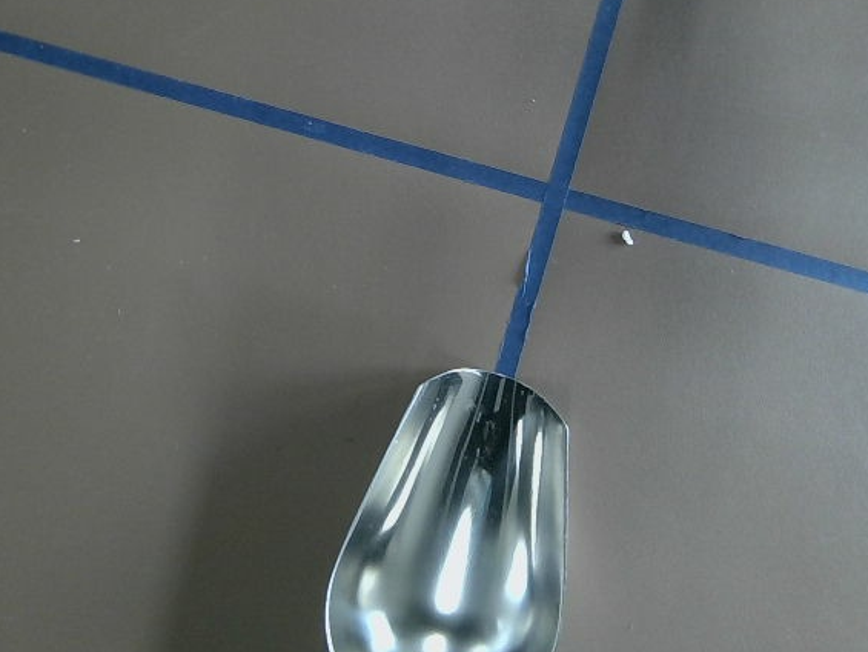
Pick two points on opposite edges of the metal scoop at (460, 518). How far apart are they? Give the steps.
True size ≈ 9.2 cm
Edge pixels: (357, 516), (564, 520)
Size in pixels = sqrt((564 - 357)^2 + (520 - 516)^2) = 207 px
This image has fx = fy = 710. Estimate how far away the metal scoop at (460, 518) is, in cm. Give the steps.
Depth = focal length * true size / size in pixels = 710 * 9.2 / 207 = 31.6 cm
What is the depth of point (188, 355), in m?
0.34
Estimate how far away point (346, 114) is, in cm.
34.2
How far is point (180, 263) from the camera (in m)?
0.34
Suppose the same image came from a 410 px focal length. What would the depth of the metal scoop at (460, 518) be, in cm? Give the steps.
Depth = focal length * true size / size in pixels = 410 * 9.2 / 207 = 18.2 cm
